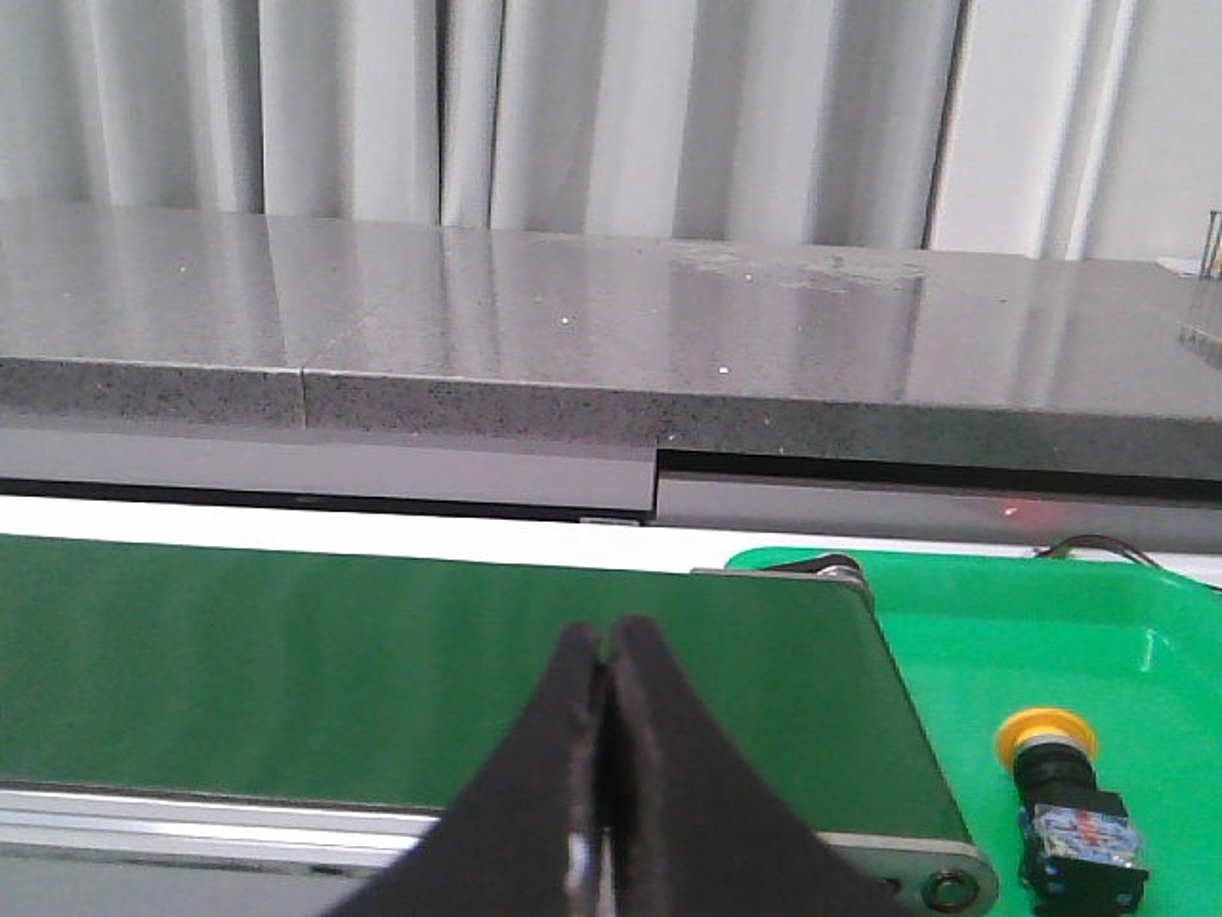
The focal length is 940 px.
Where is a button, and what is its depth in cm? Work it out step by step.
Location: (1072, 797)
Endpoints: (1020, 823), (1123, 804)
Size in pixels = √((1123 - 1020)² + (823 - 804)²) = 105 px
True size ≈ 3.8 cm
Distance = focal length · true size / size in pixels = 940 · 3.8 / 105 = 34.0 cm
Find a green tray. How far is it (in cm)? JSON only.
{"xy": [1127, 661], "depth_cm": 48.4}
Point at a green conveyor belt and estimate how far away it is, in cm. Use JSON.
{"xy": [382, 669], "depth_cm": 33.8}
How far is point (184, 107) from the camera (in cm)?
115.0
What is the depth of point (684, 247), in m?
1.10
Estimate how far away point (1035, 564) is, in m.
0.51
